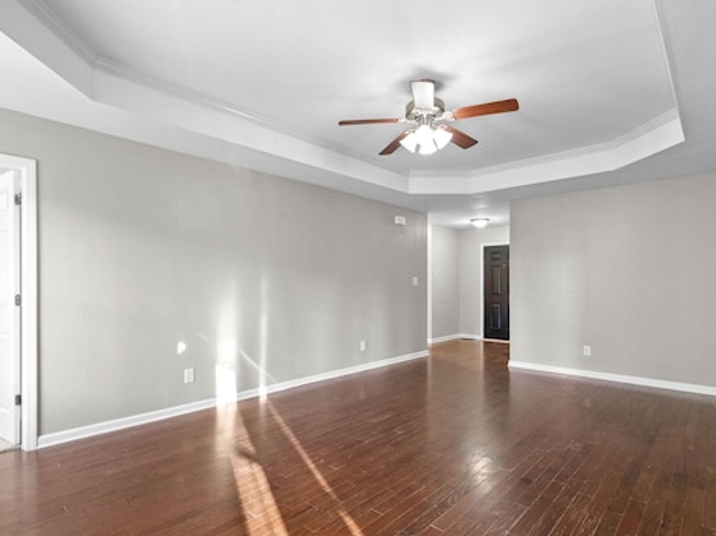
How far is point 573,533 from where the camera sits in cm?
214

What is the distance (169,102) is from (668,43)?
10.9 feet

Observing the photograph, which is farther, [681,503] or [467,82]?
[467,82]

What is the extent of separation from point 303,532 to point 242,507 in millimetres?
434

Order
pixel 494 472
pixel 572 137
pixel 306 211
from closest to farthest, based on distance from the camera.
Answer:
1. pixel 494 472
2. pixel 572 137
3. pixel 306 211

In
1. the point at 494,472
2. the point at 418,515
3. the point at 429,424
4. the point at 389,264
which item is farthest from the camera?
the point at 389,264

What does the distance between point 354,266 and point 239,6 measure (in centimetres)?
390

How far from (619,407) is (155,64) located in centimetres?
505

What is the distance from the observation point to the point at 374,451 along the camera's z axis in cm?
319

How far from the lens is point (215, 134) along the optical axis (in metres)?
3.74

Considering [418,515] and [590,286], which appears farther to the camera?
[590,286]

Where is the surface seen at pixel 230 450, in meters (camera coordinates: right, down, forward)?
(-0.95, 1.36, 3.20)

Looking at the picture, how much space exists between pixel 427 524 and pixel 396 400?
2364 millimetres

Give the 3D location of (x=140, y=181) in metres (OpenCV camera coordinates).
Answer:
(-1.92, -0.76, 3.87)

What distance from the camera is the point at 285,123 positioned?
13.5ft

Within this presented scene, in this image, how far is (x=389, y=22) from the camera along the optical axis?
255 cm

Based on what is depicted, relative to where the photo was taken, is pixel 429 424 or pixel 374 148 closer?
pixel 429 424

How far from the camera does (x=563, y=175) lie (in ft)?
16.9

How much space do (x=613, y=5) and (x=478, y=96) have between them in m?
1.21

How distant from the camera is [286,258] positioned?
16.7 ft

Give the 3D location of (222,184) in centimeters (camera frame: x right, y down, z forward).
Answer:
(-139, -85, 449)

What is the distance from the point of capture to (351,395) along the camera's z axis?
4771mm

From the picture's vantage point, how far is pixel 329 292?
18.5ft
